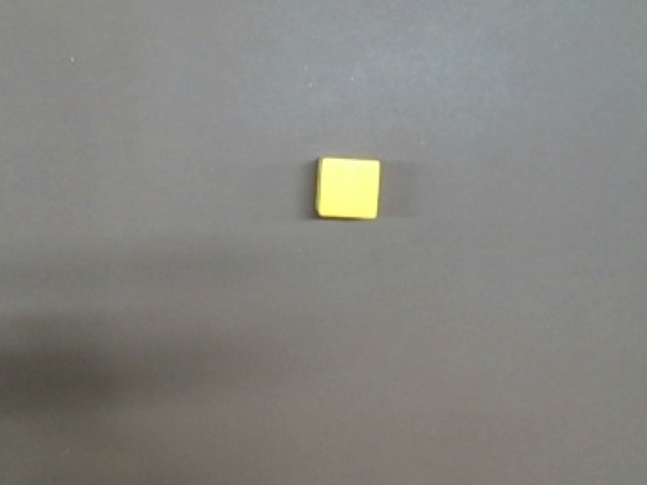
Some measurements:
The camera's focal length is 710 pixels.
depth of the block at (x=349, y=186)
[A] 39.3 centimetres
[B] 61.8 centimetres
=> B
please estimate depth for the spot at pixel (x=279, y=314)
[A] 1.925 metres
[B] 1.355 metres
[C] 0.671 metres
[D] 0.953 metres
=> C
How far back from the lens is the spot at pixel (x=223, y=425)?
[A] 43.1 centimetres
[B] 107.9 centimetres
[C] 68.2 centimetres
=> C
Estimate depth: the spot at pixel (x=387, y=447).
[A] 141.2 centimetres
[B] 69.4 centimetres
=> B
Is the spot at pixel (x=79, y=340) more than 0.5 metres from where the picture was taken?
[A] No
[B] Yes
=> B
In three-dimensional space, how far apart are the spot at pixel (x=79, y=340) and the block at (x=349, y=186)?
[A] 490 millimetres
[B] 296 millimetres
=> B
